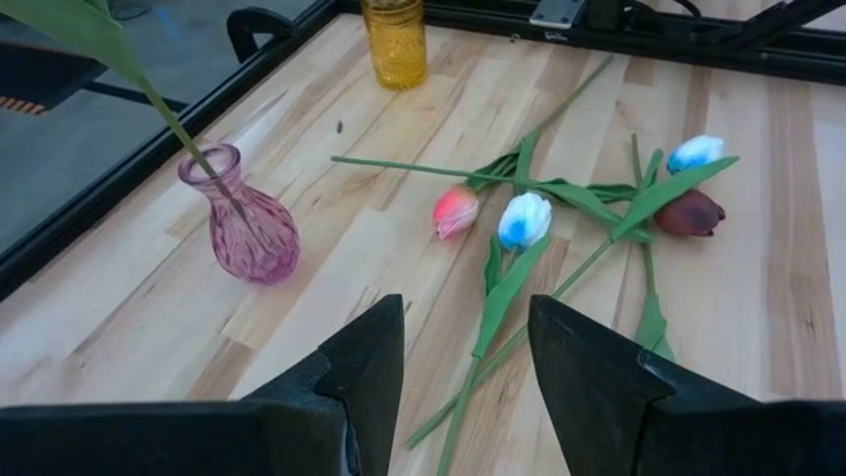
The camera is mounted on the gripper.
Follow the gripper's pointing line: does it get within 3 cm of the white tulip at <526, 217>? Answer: no
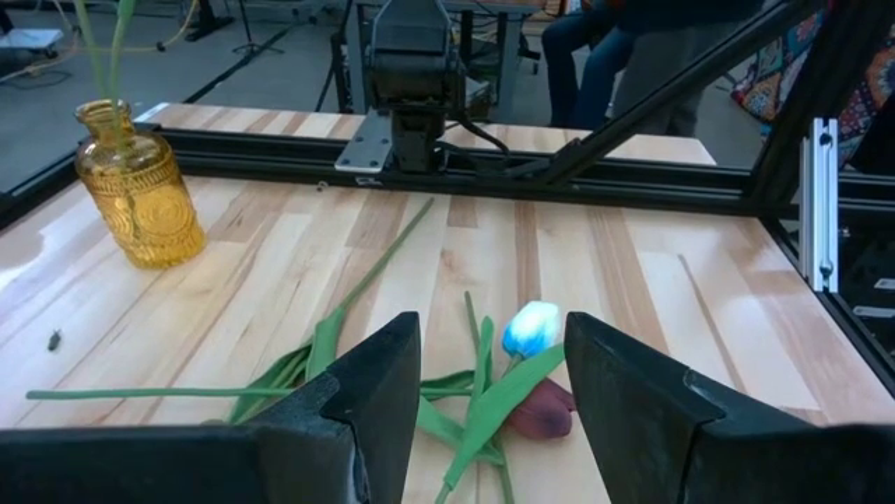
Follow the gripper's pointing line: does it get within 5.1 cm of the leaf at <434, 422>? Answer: no
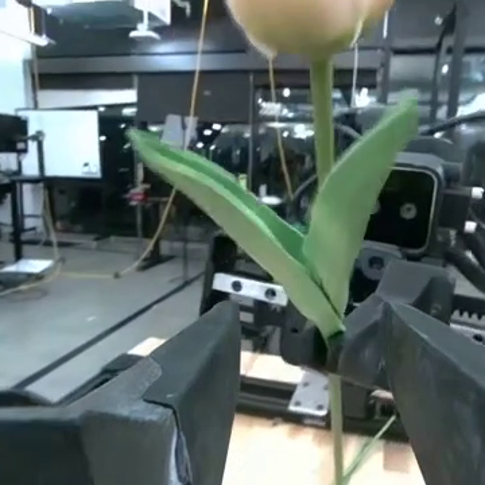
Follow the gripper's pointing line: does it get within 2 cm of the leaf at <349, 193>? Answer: no
